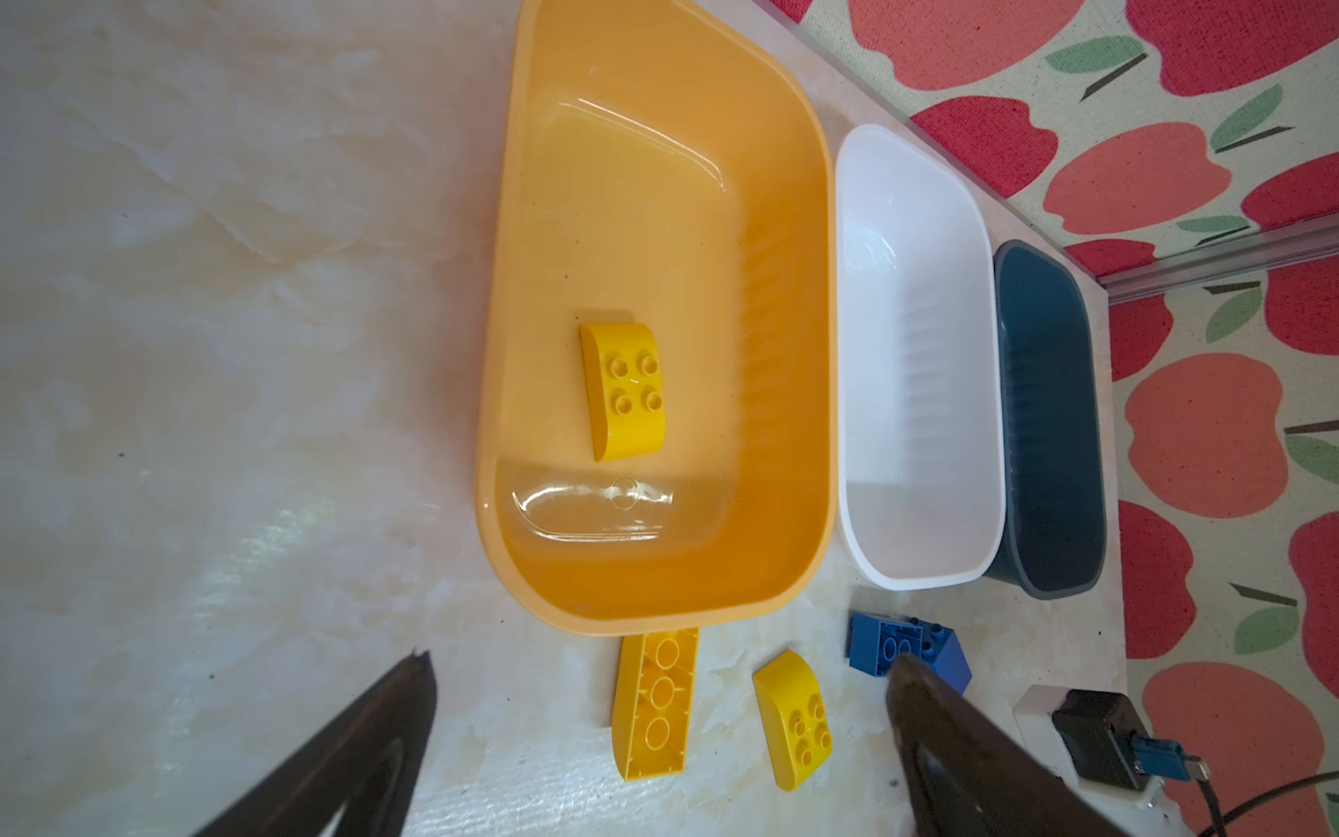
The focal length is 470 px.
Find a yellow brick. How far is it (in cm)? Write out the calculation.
Location: (621, 356)
Opposite edges: (587, 393), (662, 385)
Span in pixels = sqrt((662 - 587)^2 + (393 - 385)^2) = 75 px
Real span: about 3.6 cm
Depth = focal length * real span / span in pixels = 470 * 3.6 / 75 = 22.6 cm
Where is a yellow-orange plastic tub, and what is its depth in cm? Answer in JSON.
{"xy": [667, 210], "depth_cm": 26.5}
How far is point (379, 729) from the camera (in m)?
0.077
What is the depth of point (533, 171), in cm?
22.8
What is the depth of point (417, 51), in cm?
21.0
